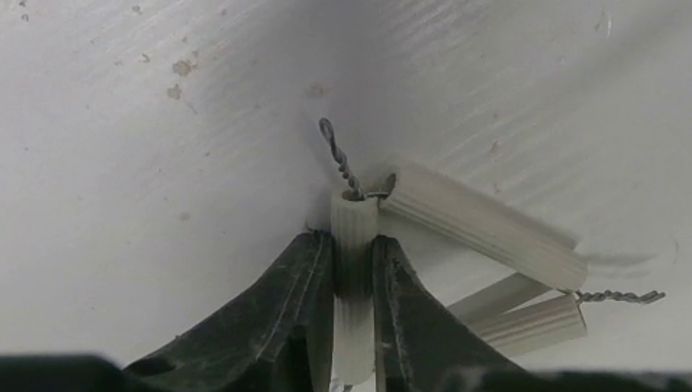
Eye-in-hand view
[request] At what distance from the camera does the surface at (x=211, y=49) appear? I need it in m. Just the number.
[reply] 0.126
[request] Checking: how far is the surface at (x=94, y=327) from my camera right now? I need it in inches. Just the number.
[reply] 6.4
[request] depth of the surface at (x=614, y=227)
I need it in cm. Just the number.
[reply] 15.3
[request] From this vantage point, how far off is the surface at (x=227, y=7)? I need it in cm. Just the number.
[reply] 12.2
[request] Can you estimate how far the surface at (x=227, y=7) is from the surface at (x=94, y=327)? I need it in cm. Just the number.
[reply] 9.1
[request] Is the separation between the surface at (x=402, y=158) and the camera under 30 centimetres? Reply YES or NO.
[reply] YES
